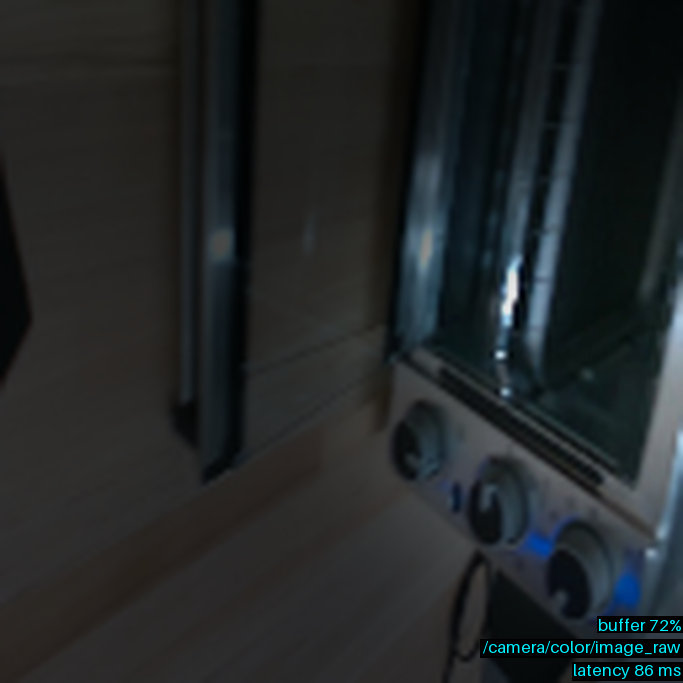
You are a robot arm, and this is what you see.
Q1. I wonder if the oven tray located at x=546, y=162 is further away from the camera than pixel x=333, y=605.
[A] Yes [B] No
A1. B

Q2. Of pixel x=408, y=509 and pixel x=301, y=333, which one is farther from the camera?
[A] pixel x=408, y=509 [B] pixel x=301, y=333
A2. A

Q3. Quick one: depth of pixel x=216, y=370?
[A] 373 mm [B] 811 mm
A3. A

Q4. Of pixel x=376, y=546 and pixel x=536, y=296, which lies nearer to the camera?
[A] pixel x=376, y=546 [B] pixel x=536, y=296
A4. B

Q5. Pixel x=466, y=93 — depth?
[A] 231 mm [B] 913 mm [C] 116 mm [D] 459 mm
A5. D

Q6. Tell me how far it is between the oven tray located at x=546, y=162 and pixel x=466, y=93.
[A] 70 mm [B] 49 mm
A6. A

